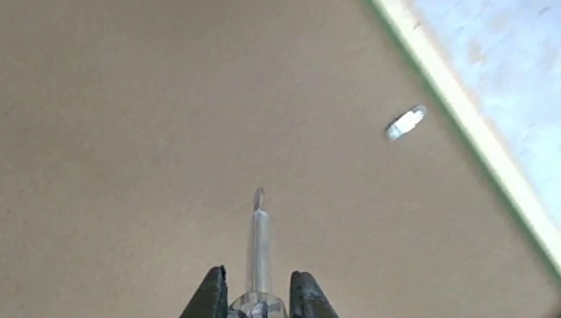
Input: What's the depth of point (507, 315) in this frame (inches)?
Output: about 13.8 inches
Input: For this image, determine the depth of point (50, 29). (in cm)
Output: about 27.5 centimeters
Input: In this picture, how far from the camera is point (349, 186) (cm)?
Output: about 32.0 centimeters
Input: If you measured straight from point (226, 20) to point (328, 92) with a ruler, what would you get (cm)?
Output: about 6.2 centimeters
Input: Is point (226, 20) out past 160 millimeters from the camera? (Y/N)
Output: Y
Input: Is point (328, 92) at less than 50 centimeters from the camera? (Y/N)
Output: Y
